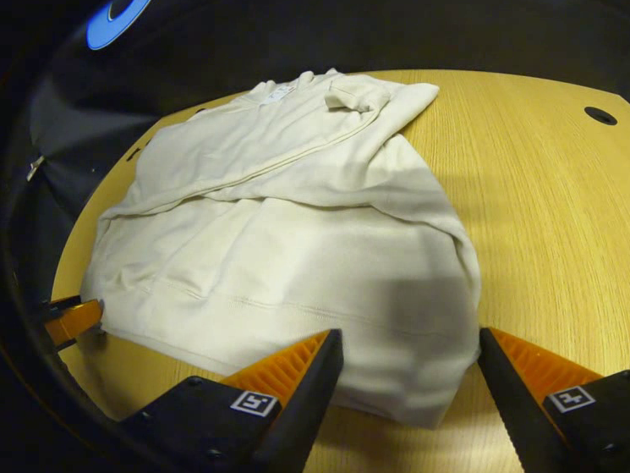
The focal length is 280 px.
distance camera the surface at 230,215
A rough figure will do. Roughly 0.25 m
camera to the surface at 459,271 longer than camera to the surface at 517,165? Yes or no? No
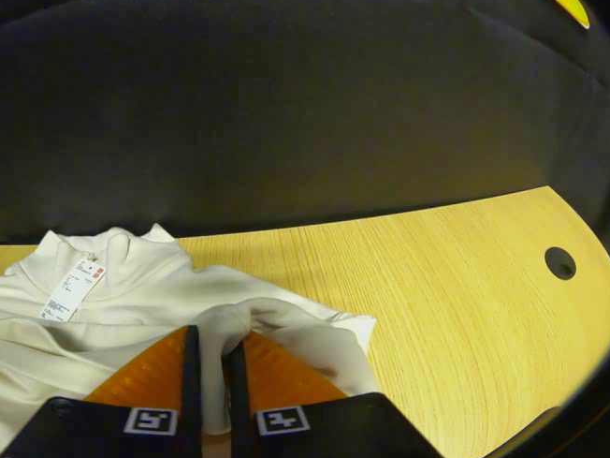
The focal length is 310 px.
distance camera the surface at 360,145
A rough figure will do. Roughly 0.23 m
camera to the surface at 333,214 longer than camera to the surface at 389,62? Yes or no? Yes
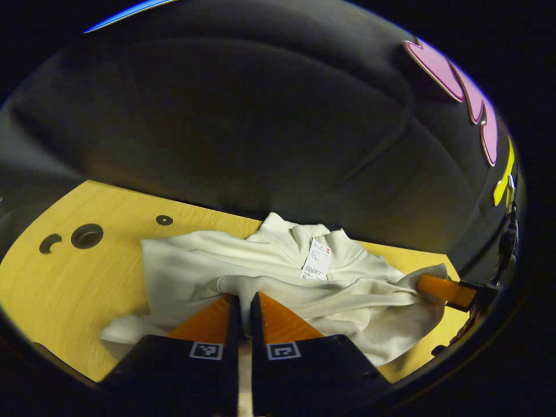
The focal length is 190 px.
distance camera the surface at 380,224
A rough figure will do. Roughly 0.30 m
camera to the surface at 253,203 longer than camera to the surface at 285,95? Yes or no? Yes
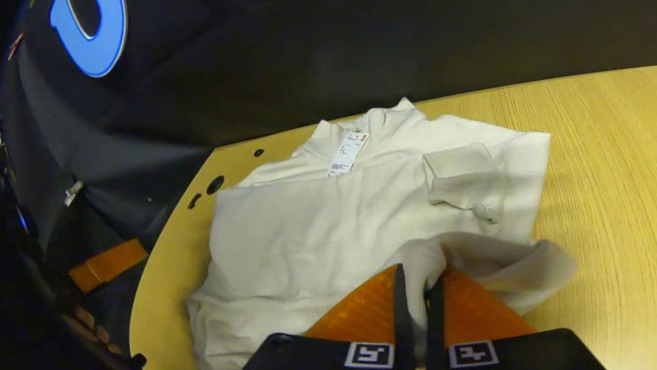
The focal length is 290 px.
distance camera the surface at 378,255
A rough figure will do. Roughly 0.26 m
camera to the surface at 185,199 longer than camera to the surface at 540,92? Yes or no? Yes
